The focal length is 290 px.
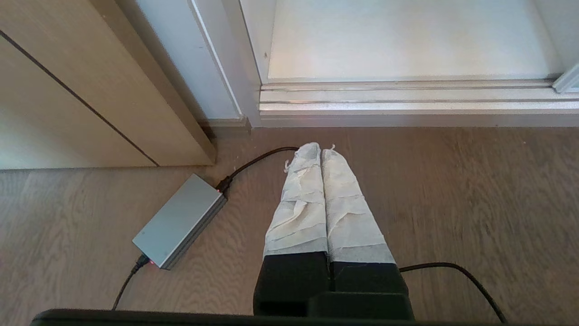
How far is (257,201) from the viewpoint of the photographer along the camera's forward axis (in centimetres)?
74.2

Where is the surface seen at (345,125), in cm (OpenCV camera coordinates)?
(15.0, -11.1, 81.3)

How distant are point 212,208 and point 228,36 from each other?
0.378 m

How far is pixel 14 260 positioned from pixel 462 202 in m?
1.125

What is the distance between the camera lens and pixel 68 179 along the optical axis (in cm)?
82.4

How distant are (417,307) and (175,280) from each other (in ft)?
1.760

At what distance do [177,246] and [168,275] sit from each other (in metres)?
0.085

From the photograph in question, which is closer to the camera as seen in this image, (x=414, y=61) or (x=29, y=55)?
(x=29, y=55)

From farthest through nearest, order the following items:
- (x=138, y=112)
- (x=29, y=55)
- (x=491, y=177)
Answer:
(x=491, y=177)
(x=138, y=112)
(x=29, y=55)

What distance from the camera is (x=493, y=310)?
60.5 cm

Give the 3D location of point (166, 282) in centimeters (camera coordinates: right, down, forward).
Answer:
(-28.4, 26.7, 67.0)

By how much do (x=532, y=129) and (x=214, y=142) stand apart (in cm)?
85.3

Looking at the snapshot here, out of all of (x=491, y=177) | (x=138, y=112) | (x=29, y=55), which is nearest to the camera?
(x=29, y=55)

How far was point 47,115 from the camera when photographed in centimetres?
56.5

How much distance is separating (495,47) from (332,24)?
0.456 metres

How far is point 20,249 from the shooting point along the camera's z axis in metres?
0.749

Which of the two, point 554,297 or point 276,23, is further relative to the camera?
point 276,23

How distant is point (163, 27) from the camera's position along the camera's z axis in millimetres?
512

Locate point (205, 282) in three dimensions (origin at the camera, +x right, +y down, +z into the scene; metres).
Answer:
(-0.194, 0.265, 0.666)

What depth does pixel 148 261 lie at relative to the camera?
2.289 feet

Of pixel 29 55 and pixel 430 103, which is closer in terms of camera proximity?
pixel 29 55

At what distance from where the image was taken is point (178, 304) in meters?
0.647

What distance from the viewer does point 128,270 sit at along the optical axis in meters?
0.697
